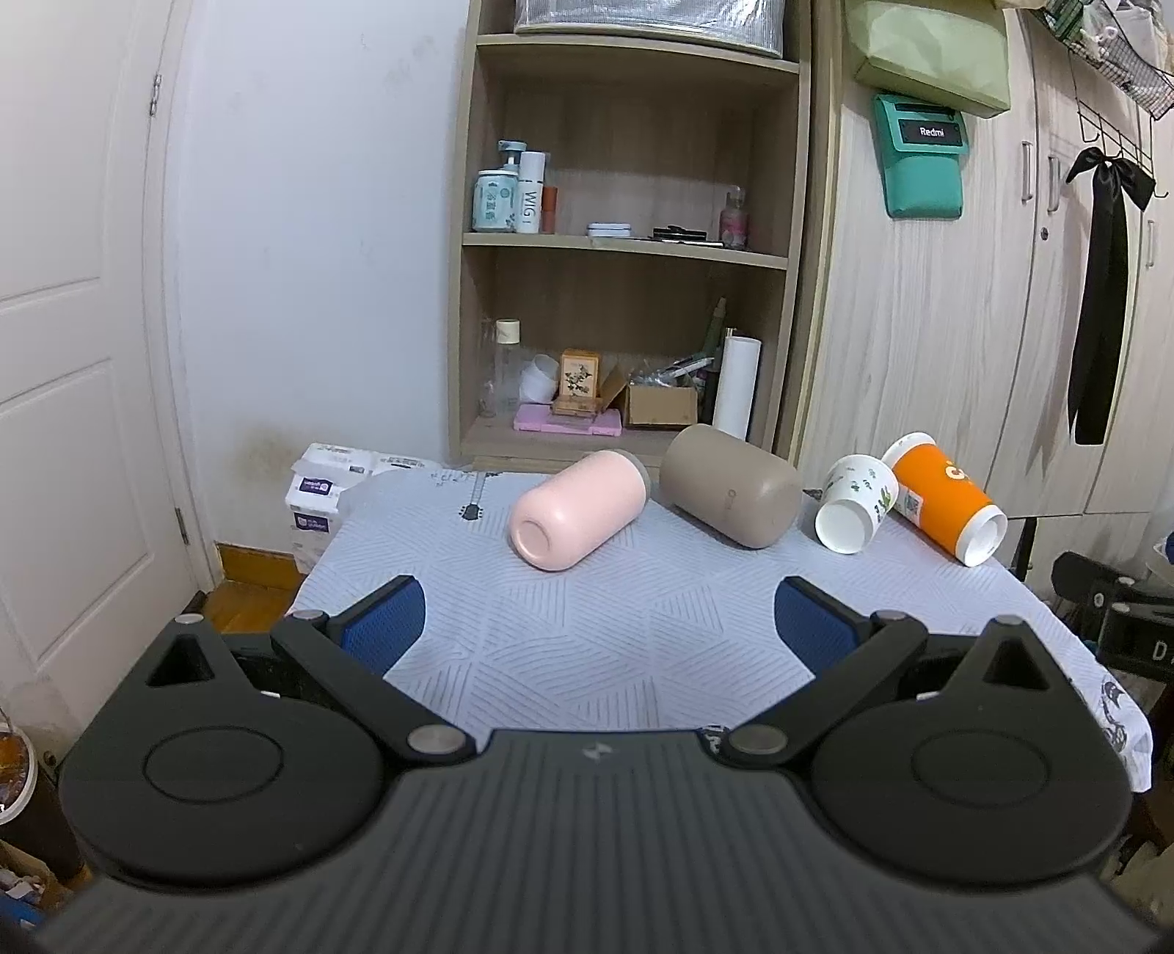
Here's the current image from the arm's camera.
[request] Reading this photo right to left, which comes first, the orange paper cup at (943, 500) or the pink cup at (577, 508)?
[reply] the orange paper cup
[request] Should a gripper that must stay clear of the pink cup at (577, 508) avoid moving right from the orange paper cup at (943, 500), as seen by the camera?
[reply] no
